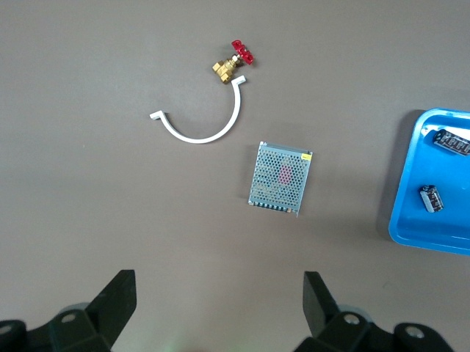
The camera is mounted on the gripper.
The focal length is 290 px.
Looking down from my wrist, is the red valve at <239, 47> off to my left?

No

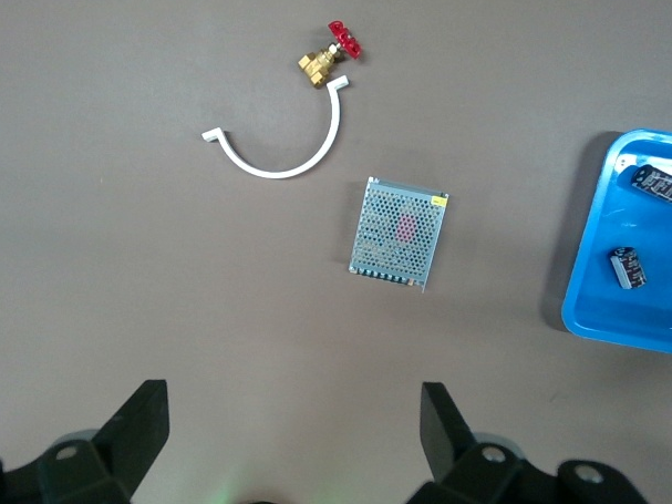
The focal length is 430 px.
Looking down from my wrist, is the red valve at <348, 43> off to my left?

No

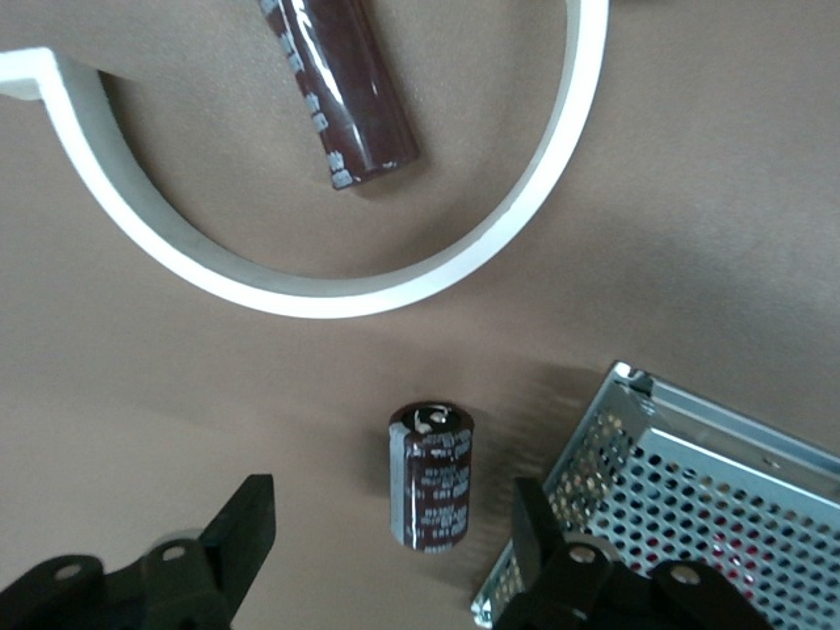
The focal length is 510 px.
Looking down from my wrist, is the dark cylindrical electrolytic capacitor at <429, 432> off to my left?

No

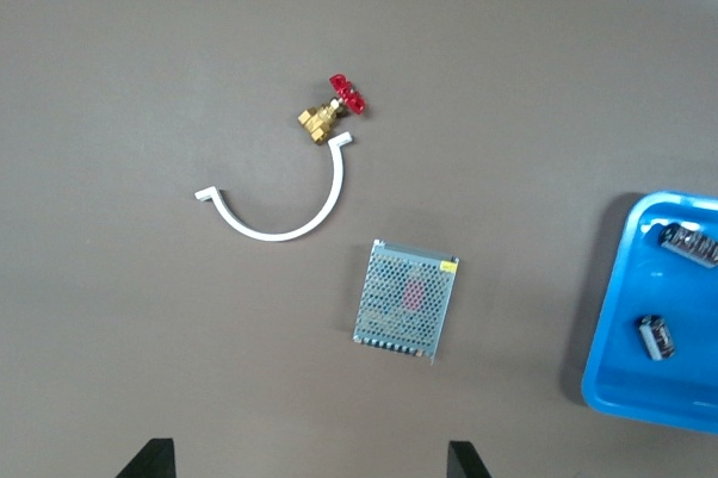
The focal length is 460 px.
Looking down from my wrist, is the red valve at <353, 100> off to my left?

No

